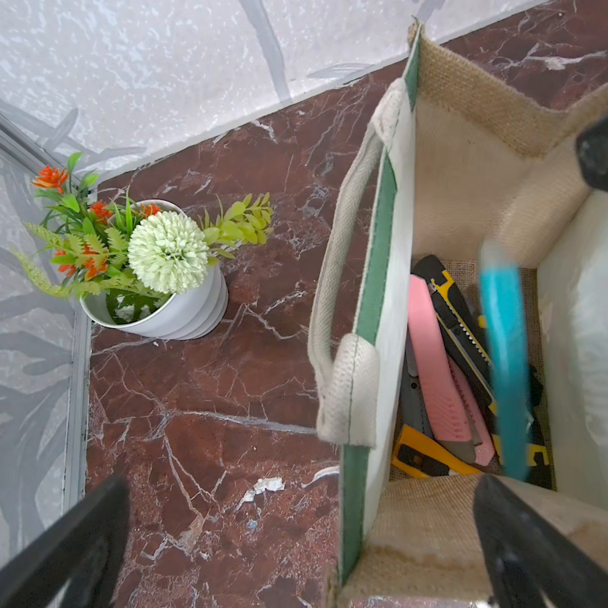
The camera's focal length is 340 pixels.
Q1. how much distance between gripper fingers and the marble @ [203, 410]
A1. About 0.320 metres.

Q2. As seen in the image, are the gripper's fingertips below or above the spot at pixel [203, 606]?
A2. Above.

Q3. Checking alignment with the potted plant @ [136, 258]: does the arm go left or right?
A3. Left.

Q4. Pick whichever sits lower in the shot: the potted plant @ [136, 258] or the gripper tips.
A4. The gripper tips.

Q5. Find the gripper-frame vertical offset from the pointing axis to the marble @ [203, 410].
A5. Down: 0.190 metres.

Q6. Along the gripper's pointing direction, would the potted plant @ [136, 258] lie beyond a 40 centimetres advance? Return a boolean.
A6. False

